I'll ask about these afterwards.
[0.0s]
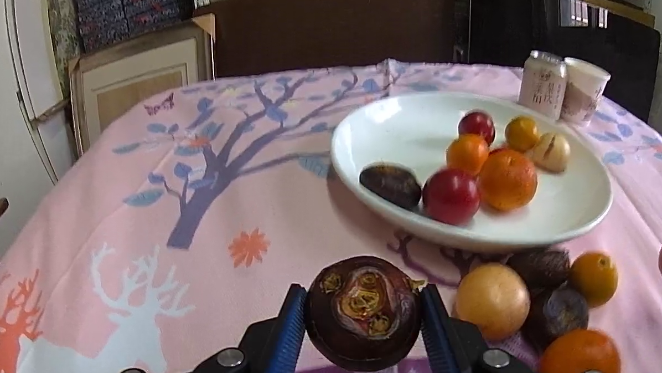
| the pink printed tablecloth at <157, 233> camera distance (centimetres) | 25 |
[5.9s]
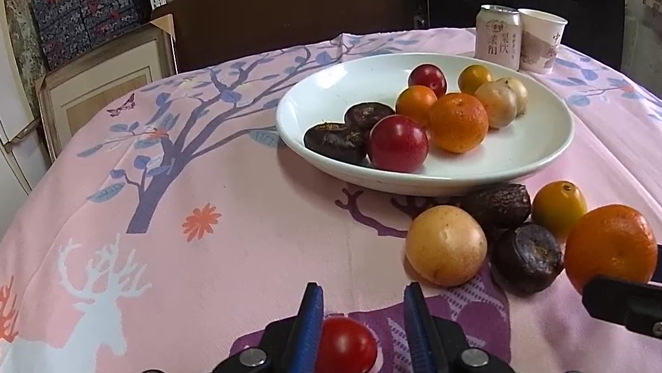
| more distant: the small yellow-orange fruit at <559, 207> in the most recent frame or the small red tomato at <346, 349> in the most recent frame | small yellow-orange fruit |
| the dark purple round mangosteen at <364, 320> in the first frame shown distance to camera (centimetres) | 10 |
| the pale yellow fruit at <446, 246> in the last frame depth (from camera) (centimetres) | 16 |
